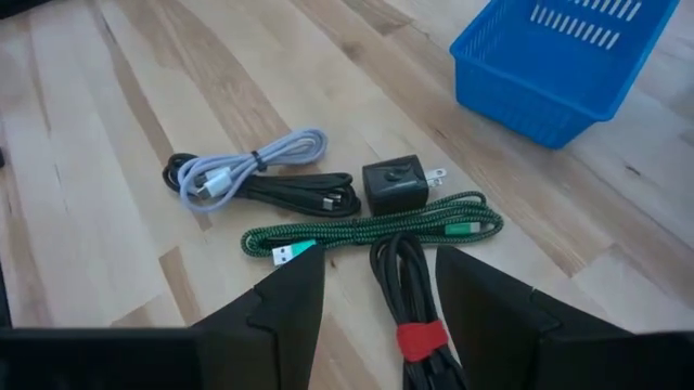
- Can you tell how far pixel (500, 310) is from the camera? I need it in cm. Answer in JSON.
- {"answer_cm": 7.0}
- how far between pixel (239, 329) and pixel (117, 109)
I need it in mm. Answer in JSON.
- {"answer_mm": 342}
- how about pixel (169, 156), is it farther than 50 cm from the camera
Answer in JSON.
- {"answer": false}
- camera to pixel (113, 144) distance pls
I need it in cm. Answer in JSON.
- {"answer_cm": 30.2}
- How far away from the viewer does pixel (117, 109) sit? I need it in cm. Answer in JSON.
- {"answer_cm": 32.1}
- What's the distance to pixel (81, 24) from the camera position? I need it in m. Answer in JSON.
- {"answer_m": 0.385}
